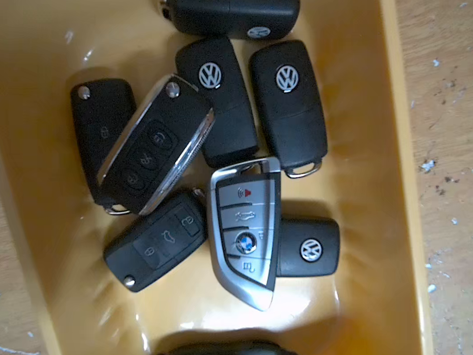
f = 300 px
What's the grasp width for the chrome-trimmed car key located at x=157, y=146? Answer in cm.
3.8
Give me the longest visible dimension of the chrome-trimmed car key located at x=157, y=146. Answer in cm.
6.9
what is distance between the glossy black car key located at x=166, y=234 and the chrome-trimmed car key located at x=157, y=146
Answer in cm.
4.7
